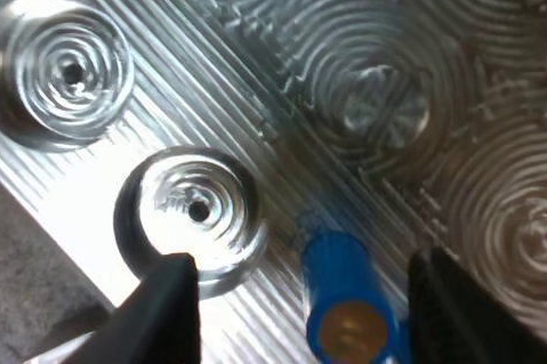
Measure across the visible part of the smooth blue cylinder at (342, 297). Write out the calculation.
Real size ≈ 1.5 cm
Endpoints: (310, 300), (383, 295)
Size in pixels = √((383 − 310)² + (300 − 295)²) = 73 px
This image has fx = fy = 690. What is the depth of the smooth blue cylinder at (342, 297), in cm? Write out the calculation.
Distance = focal length × real size ÷ size in pixels = 690 × 1.5 ÷ 73 = 14.2 cm
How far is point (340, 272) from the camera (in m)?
0.15
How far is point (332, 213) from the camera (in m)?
0.18
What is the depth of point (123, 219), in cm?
18.2
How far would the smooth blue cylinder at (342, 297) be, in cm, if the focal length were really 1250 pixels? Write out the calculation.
Distance = focal length × real size ÷ size in pixels = 1250 × 1.5 ÷ 73 = 25.7 cm
